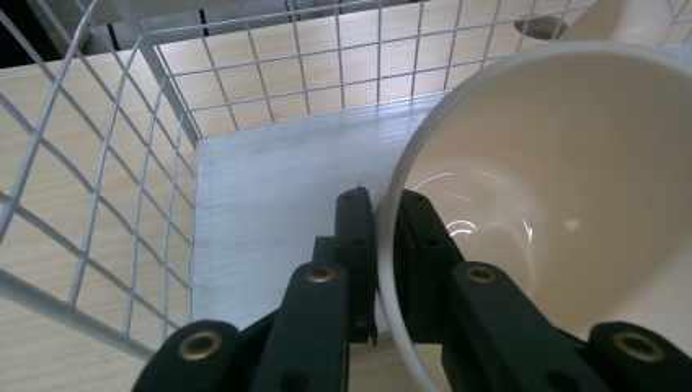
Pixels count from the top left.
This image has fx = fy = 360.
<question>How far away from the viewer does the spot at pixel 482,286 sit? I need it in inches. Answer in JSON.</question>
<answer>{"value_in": 2.6}</answer>
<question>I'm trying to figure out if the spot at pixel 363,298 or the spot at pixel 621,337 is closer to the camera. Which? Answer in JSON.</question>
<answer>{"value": "spot at pixel 621,337"}</answer>
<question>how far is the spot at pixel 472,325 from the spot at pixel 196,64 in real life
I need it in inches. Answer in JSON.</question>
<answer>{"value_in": 13.0}</answer>
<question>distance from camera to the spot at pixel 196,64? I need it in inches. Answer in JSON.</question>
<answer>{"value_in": 12.5}</answer>
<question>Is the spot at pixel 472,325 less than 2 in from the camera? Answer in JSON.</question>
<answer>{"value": false}</answer>
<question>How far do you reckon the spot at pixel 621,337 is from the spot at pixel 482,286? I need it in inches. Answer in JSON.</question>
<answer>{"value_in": 0.9}</answer>
